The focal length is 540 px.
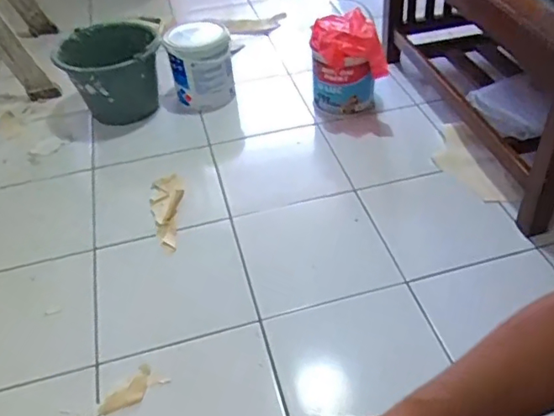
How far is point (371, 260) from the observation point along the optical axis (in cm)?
115.4

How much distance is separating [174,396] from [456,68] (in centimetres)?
109.2

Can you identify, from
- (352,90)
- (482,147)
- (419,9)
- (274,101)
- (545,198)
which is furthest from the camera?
(274,101)

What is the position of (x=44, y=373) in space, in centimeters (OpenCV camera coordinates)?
(-41.3, 29.5, 98.3)

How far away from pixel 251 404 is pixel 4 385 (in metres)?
0.438

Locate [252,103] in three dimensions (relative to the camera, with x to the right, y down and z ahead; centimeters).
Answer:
(-8.0, -34.9, 184.7)

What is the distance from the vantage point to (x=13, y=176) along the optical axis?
4.576ft

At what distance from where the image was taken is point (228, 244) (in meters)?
1.176

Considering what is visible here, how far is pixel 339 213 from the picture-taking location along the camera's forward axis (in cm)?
119.3

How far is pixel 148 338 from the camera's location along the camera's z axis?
42.62 inches

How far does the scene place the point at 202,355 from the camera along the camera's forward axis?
972 millimetres

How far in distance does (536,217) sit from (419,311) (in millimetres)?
342

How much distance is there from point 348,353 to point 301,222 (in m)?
0.323

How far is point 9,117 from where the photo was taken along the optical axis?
1.605 meters

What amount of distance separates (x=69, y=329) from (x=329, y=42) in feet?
2.870

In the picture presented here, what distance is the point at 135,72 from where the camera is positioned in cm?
141.5

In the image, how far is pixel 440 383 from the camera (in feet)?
1.381

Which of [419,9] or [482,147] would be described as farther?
[419,9]

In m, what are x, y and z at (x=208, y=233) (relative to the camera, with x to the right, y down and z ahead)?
(-0.150, 0.056, 1.198)

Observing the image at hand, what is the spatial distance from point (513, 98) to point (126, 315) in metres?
0.959

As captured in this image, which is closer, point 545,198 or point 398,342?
point 398,342

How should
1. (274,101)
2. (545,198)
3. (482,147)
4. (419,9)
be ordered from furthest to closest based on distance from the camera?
(274,101)
(419,9)
(482,147)
(545,198)

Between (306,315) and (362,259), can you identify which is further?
(362,259)
